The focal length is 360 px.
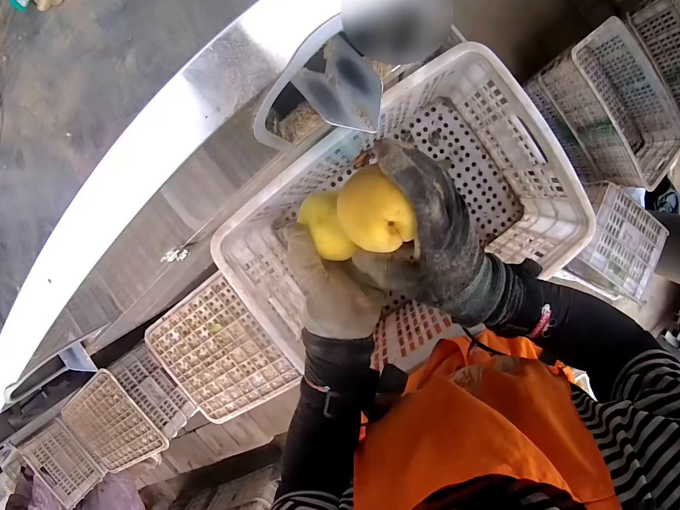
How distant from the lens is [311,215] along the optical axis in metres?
0.315

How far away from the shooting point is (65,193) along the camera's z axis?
0.679 feet

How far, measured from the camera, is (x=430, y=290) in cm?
28.2

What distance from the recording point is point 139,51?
18.3 centimetres

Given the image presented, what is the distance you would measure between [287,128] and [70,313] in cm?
93.2

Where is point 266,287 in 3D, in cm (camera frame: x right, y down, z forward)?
(-12.2, 5.3, 57.5)

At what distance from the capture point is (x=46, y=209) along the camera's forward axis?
211 mm

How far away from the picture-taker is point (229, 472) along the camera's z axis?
5.265 feet

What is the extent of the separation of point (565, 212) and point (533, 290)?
333 mm

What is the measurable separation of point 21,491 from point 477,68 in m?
1.954

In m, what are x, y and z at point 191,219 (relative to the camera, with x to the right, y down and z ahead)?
(-0.224, -0.054, 0.503)

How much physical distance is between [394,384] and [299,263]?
164 mm

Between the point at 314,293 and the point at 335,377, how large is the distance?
0.292 ft

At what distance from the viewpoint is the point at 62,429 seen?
94.1 cm

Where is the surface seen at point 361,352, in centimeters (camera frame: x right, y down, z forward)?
(2.1, 9.5, 33.5)

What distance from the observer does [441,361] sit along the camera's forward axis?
0.466 metres

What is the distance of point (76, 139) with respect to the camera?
0.647 feet

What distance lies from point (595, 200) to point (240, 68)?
1.175m
